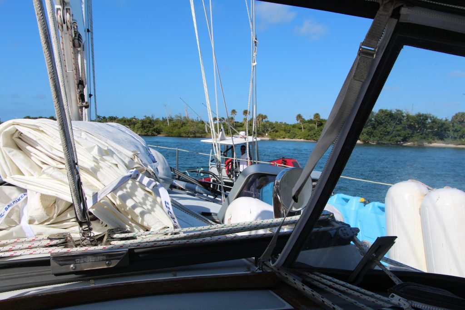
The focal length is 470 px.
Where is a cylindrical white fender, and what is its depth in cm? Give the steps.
Pixel: (406, 223)
Edges: (403, 181), (409, 265)
Apparent size = √((409 − 403)² + (265 − 181)²) = 84 px
Physical size ≈ 53.0 cm
Distance from the camera = focal length × physical size / apparent size = 470 × 53.0 / 84 = 296.5 cm
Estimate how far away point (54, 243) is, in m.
3.060
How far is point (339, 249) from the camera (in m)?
3.098
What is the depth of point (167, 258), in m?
3.089
